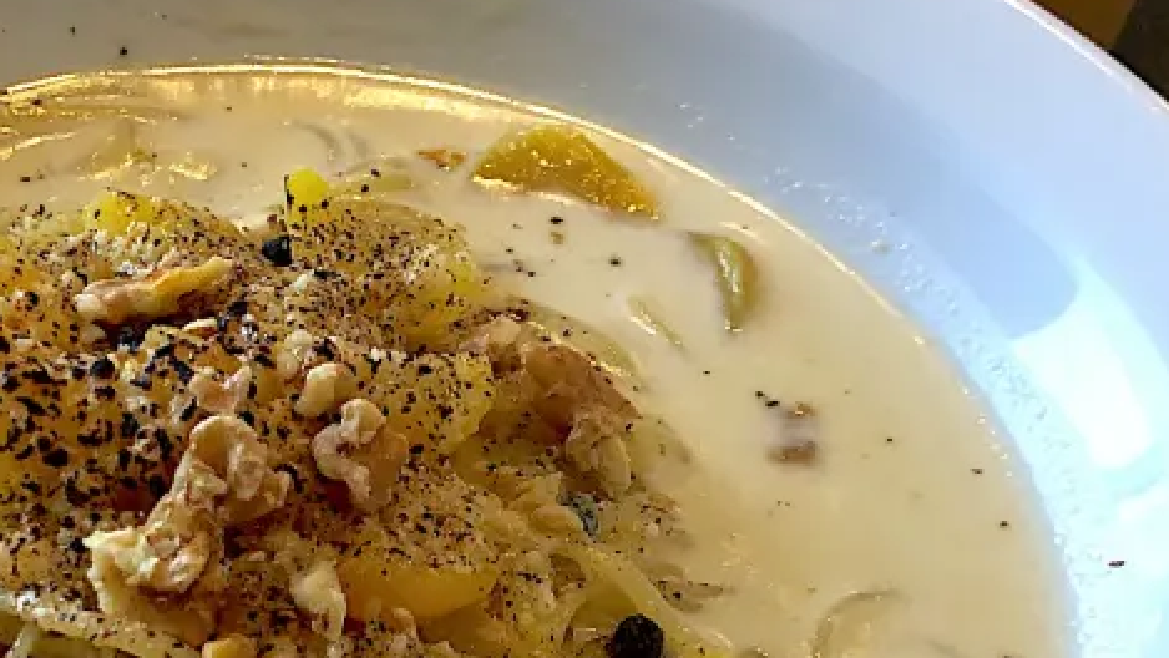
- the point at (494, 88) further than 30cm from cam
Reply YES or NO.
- YES
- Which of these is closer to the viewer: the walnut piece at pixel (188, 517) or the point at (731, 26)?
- Pretty sure it's the walnut piece at pixel (188, 517).
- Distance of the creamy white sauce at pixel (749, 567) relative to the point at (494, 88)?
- Estimated: 9.9cm.
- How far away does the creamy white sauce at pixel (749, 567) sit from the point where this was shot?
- Maybe 33.1cm.
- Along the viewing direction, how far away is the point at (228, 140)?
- Around 38.6cm.
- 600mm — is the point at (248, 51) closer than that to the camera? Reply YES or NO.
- YES
